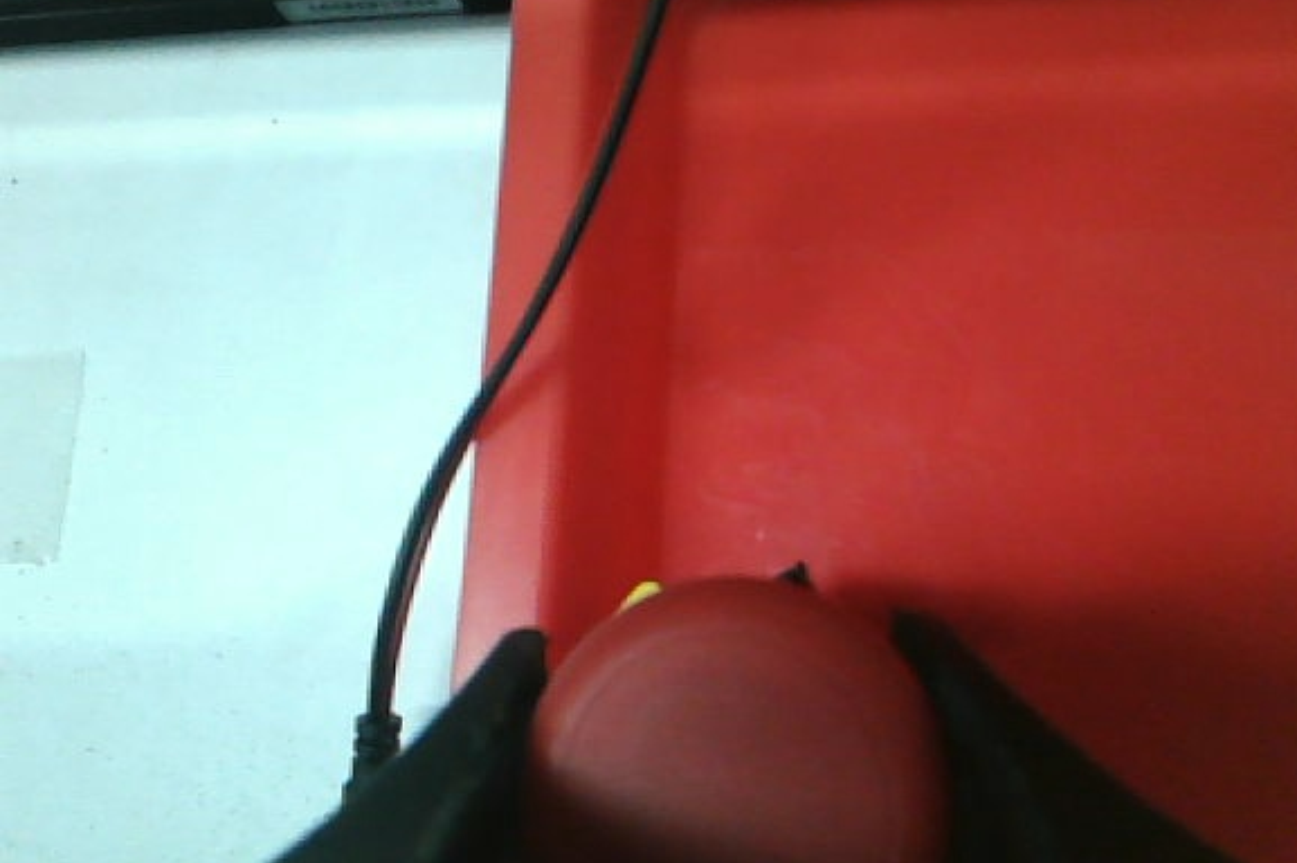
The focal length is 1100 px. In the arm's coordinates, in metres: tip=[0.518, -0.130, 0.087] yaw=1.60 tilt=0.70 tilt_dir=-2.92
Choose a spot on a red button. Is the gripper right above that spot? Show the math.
Red button: at (738, 771)
Where the gripper would land: (732, 708)
Error right in the image: about 0.004 m
Error up in the image: about -0.006 m
Image right, in the arm's axes = (cos(yaw), sin(yaw)) = (cos(1.60), sin(1.60)) = (-0.029, 1.000)
Image up, in the arm's axes = (-sin(yaw), cos(yaw)) = (-1.000, -0.029)
Move = error right * image right + error up * image up = 0.004 * (-0.029, 1.000) + (-0.006) * (-1.000, -0.029) = (0.006, 0.004) m
New position = tip + move = (0.518, -0.130) + (0.006, 0.004) = (0.524, -0.126) m
Distance to move = sqrt(0.006^2 + 0.004^2) = 0.007 m
Lined up (within 0.02 m)? 0.007 < 0.02, so yes
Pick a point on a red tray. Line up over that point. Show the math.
Red tray: at (1077, 344)
Where the gripper would land: (732, 708)
Error right in the image: about 0.051 m
Error up in the image: about 0.060 m
Image right, in the arm's axes = (cos(yaw), sin(yaw)) = (cos(1.60), sin(1.60)) = (-0.029, 1.000)
Image up, in the arm's axes = (-sin(yaw), cos(yaw)) = (-1.000, -0.029)
Move = error right * image right + error up * image up = 0.051 * (-0.029, 1.000) + 0.060 * (-1.000, -0.029) = (-0.061, 0.049) m
New position = tip + move = (0.518, -0.130) + (-0.061, 0.049) = (0.457, -0.081) m
Distance to move = sqrt((-0.061)^2 + 0.049^2) = 0.078 m
Already lined up (within 0.02 m)? 0.078 >= 0.02, so no
